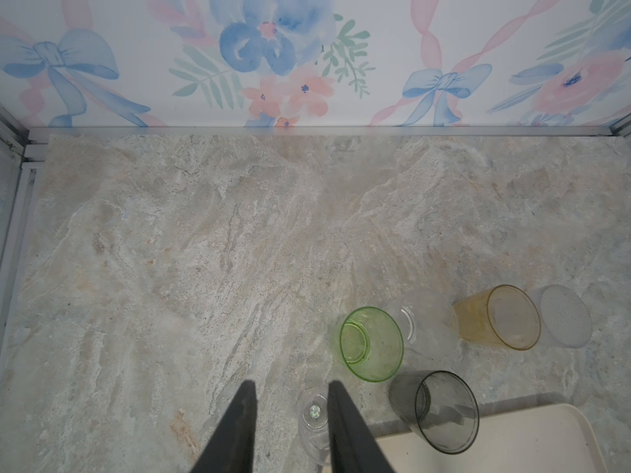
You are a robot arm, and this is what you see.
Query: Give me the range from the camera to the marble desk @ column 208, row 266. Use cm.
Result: 35.4 cm
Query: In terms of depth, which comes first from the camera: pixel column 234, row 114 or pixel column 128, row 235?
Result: pixel column 128, row 235
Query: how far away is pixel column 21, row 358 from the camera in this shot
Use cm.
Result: 27.6 cm
